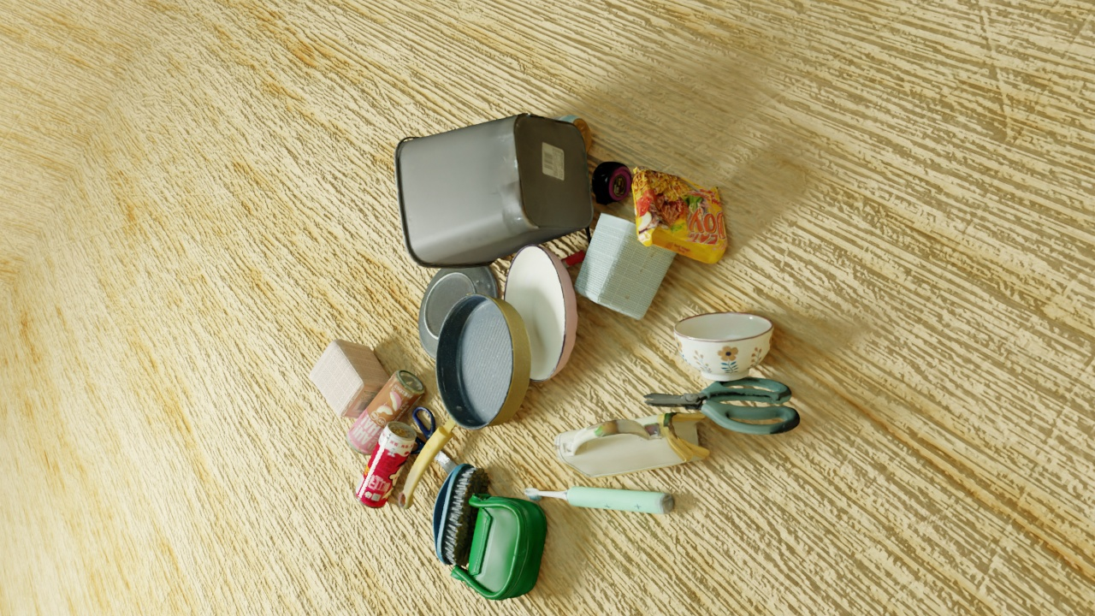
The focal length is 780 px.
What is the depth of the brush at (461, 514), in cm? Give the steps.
Opposite edges: (470, 464), (442, 563)
True span across the line of sight ≈ 14.7 cm
Span in pixels = √((470 - 442)² + (563 - 464)²) = 103 px
Distance from the camera = focal length × true span / span in pixels = 780 × 14.7 / 103 = 111.3 cm
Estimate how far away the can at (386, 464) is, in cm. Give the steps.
Opposite edges: (405, 423), (364, 504)
True span across the line of sight ≈ 14.3 cm
Span in pixels = √((405 - 364)² + (504 - 423)²) = 91 px
Distance from the camera = focal length × true span / span in pixels = 780 × 14.3 / 91 = 122.6 cm
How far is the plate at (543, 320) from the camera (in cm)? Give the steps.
Opposite edges: (523, 248), (563, 369)
True span across the line of sight ≈ 17.9 cm
Span in pixels = √((563 - 523)² + (369 - 248)²) = 127 px
Distance from the camera = focal length × true span / span in pixels = 780 × 17.9 / 127 = 109.9 cm
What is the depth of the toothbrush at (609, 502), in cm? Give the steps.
Opposite edges: (524, 491), (674, 504)
True span across the line of sight ≈ 19.5 cm
Span in pixels = √((674 - 524)² + (504 - 491)²) = 151 px
Distance from the camera = focal length × true span / span in pixels = 780 × 19.5 / 151 = 100.7 cm
